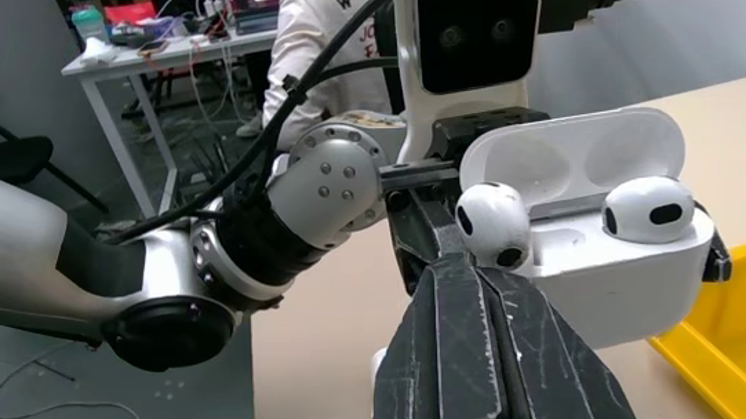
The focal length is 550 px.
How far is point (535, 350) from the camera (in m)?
0.068
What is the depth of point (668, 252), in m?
0.118
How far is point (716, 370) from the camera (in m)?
0.304
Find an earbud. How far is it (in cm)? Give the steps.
Position in the image: (648, 210)
Endpoints: (603, 210), (694, 210)
Span in the image = 694 - 603 = 91 px
Physical span: about 1.9 cm
Distance from the camera = focal length * physical span / span in the image = 550 * 1.9 / 91 = 11.5 cm
